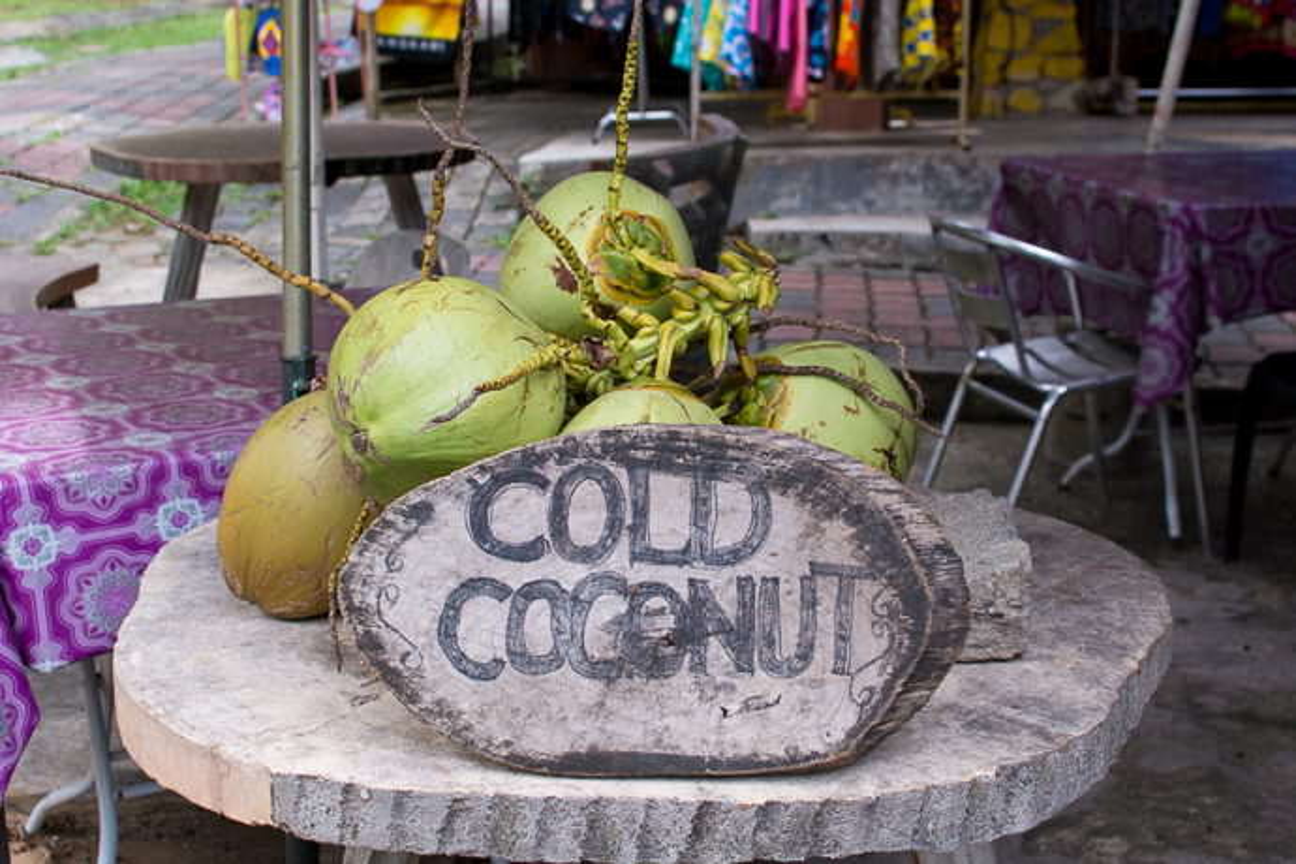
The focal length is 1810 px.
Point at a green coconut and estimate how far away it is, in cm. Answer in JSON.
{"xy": [432, 380], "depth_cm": 138.3}
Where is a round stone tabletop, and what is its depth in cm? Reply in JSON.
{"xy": [446, 799], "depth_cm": 132.5}
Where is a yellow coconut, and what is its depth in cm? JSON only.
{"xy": [288, 513], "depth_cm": 153.7}
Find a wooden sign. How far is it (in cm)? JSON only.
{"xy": [662, 601], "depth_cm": 137.7}
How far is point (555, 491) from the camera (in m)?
1.370
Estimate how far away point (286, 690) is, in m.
1.452
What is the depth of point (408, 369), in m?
1.385
